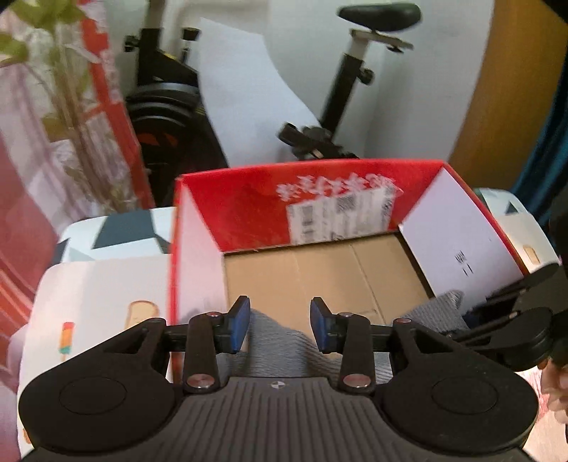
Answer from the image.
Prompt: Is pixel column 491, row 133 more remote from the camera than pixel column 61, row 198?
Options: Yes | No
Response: Yes

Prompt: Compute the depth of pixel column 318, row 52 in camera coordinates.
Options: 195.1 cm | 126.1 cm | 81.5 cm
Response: 81.5 cm

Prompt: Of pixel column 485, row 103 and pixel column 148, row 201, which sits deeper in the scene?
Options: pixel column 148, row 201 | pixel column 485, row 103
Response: pixel column 148, row 201

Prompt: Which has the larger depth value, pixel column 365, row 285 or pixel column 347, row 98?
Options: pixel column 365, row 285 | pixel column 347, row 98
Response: pixel column 347, row 98

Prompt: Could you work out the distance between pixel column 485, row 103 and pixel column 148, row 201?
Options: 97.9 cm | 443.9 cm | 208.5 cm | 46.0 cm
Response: 97.9 cm

